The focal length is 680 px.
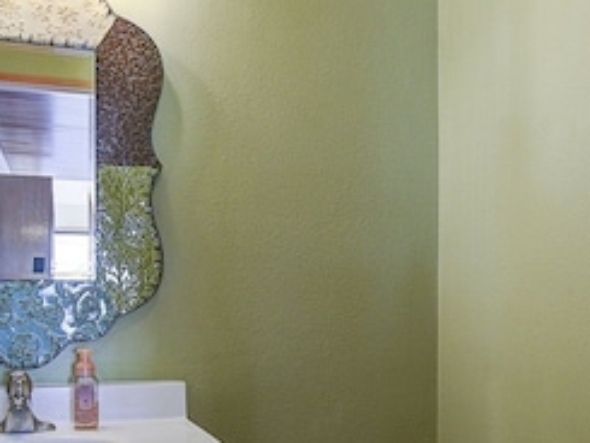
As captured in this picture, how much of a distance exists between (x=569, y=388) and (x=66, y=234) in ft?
4.16

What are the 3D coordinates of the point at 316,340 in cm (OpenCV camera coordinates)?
(6, 34, 190)

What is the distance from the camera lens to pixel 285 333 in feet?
6.14

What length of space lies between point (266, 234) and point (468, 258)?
0.58 m

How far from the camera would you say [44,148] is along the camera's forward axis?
1713 millimetres

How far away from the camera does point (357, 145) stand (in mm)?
2002

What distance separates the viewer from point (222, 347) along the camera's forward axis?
1.81m

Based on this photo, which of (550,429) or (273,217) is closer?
(550,429)

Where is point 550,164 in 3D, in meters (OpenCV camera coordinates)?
(0.61, -0.13, 1.64)

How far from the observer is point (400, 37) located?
6.86 feet

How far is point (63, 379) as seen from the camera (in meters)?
1.66

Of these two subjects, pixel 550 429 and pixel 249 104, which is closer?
pixel 550 429

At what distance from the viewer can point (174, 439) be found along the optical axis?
1.45 metres

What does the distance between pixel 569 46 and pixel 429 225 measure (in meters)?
0.65

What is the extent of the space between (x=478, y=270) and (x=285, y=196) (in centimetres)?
57

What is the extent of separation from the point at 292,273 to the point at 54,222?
2.09ft

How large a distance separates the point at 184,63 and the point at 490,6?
836mm

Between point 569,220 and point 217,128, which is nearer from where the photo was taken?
point 569,220

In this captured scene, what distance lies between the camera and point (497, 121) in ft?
6.04

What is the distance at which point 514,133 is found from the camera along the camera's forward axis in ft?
5.80

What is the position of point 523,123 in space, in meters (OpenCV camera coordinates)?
(0.57, -0.24, 1.74)
